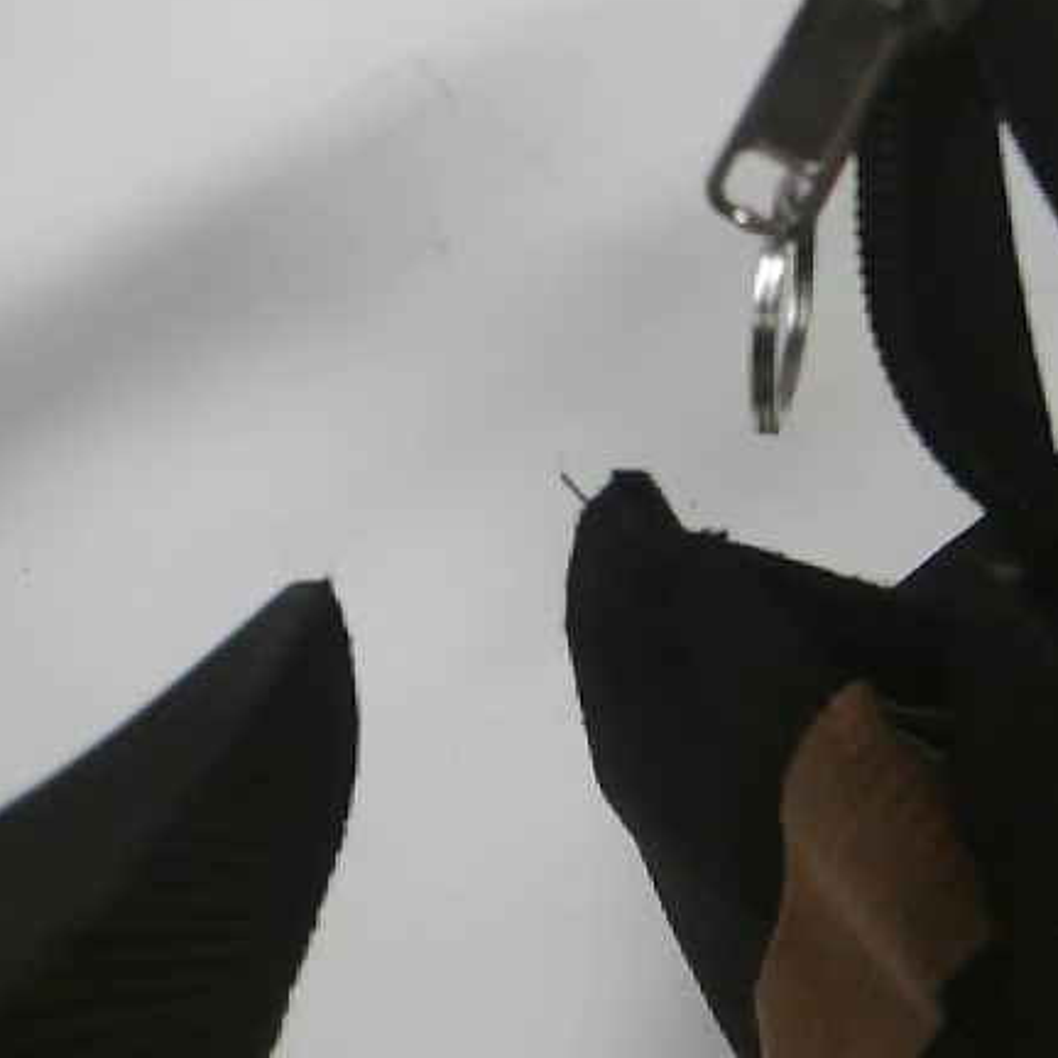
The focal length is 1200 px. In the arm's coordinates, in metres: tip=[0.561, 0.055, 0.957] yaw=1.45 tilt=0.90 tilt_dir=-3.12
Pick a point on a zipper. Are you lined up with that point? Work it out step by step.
Zipper: at (838, 55)
Where the gripper would land if lowered vertically: (683, 725)
Gap right in the image ≈ 0.022 m
Gap up in the image ≈ 0.032 m
Image right, in the arm's axes = (cos(yaw), sin(yaw)) = (cos(1.45), sin(1.45)) = (0.121, 0.993)
Image up, in the arm's axes = (-sin(yaw), cos(yaw)) = (-0.993, 0.121)
Move = gap right × image right + gap up × image up = 0.022 × (0.121, 0.993) + 0.032 × (-0.993, 0.121) = (-0.029, 0.026) m
New position = tip + move = (0.561, 0.055) + (-0.029, 0.026) = (0.532, 0.081) m
Length of the move = √((-0.029)² + 0.026²) = 0.039 m
Lined up (within 0.02 m)? 0.039 ≥ 0.02, so no
